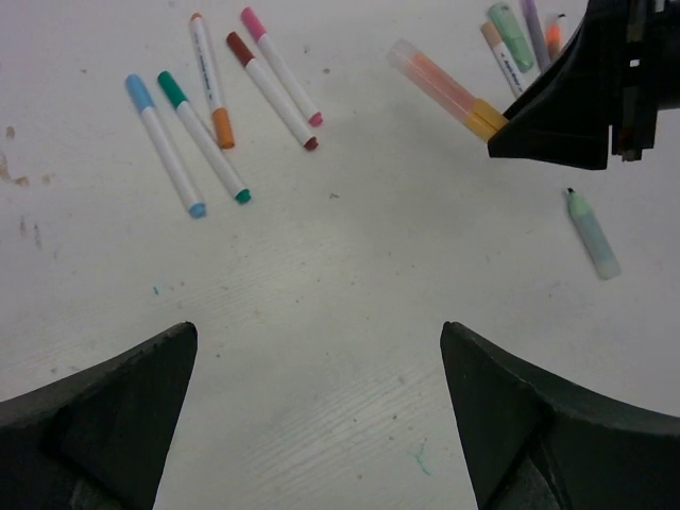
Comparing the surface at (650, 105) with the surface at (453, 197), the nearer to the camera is the surface at (650, 105).
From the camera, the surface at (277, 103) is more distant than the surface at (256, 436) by 6.3 cm.
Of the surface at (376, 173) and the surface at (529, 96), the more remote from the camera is the surface at (376, 173).
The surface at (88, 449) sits 8.2 cm from the camera.
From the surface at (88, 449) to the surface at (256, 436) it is 22.8 cm.
